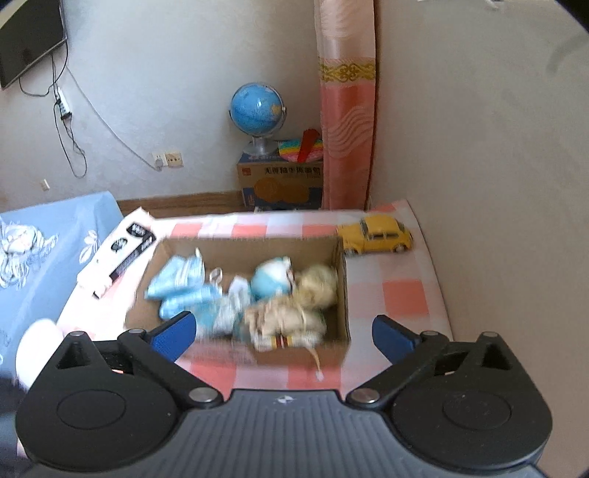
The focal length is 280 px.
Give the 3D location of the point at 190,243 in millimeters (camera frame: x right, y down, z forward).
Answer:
(-121, -10, 331)

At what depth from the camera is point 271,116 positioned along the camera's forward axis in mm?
890

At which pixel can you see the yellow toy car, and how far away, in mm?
[376,234], 353 mm

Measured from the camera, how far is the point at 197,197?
138.4cm

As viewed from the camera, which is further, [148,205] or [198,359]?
[148,205]

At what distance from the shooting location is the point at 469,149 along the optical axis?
23.9 cm

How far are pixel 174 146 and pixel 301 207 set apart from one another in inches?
27.28

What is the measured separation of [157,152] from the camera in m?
1.208

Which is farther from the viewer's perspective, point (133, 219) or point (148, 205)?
point (148, 205)

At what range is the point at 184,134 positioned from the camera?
1137mm

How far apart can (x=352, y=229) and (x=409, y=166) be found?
201mm

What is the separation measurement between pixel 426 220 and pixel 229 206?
1.132 metres

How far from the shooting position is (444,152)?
302 millimetres

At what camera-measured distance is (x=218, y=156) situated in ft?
3.971

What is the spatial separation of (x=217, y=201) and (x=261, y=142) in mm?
476

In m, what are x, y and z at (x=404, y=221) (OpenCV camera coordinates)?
(0.195, -0.050, 0.423)

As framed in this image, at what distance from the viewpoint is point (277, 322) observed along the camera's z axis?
23.3cm

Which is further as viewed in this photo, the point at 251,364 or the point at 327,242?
the point at 327,242
